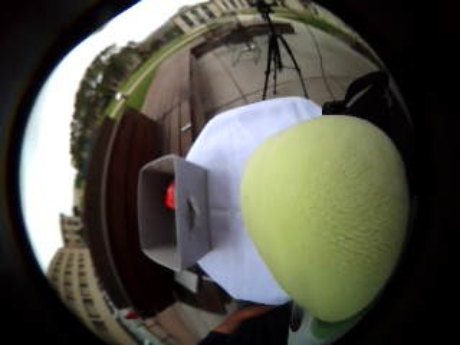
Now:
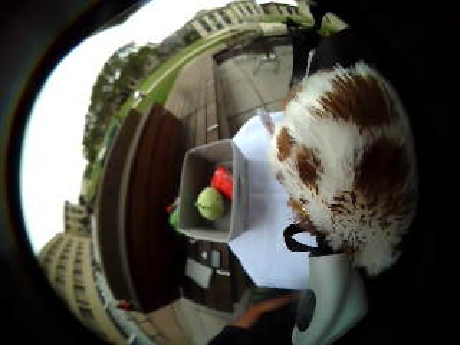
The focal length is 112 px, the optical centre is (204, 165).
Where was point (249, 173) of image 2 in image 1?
[210, 186]
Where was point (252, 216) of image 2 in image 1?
[215, 236]
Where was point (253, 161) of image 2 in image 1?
[216, 171]
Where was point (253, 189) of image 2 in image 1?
[215, 205]
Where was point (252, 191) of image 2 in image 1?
[214, 209]
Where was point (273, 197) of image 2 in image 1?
[237, 216]
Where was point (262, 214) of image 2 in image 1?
[227, 234]
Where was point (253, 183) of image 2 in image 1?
[215, 198]
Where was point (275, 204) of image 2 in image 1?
[239, 224]
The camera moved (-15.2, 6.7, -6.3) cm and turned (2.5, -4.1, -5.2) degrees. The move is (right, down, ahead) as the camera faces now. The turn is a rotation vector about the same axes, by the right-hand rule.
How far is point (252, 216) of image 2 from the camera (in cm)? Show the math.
Match in image 1: (215, 236)
Lens distortion: too large to triangulate
Depth ≈ 40.3 cm
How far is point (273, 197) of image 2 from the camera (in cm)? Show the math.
Match in image 1: (237, 216)
Lens distortion: too large to triangulate
Depth ≈ 37.8 cm
